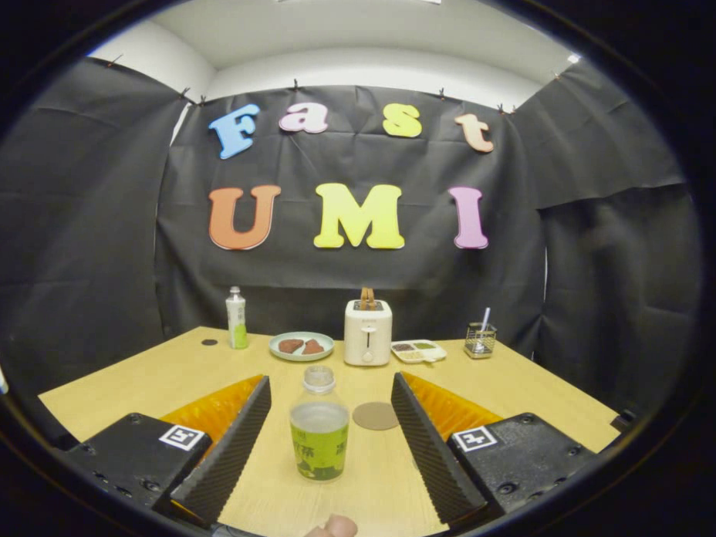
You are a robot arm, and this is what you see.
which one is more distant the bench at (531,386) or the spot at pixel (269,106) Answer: Looks like the spot at pixel (269,106).
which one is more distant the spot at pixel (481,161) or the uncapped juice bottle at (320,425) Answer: Looks like the spot at pixel (481,161).
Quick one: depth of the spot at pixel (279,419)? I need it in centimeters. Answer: It's roughly 32.0 cm from the lens.
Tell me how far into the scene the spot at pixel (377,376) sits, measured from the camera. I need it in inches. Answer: That's 20.6 in.
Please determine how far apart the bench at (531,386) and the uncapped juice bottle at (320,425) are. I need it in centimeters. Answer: My estimate is 51.2 cm.
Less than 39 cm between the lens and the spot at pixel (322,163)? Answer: No
